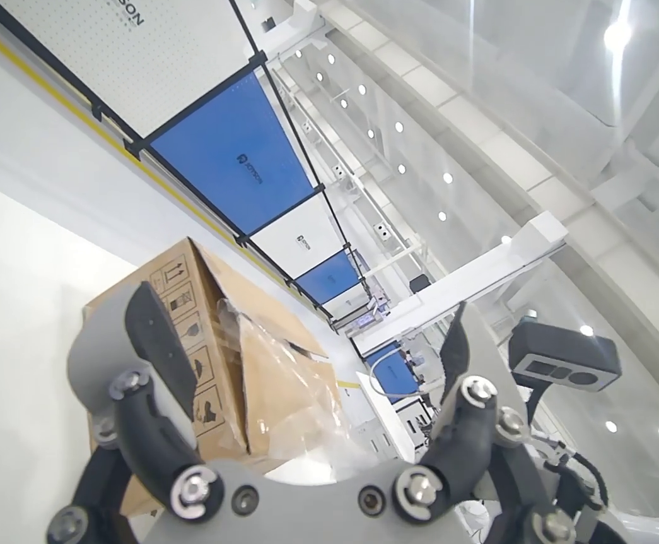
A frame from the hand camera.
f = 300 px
In this image, the depth of the spot at pixel x=332, y=267 is roughly 15.9 ft.
The distance between the camera and the spot at pixel x=595, y=241 comes out to 22.4 ft.
Between the spot at pixel x=384, y=372 and the spot at pixel x=323, y=79, the one closer to the camera is the spot at pixel x=384, y=372.
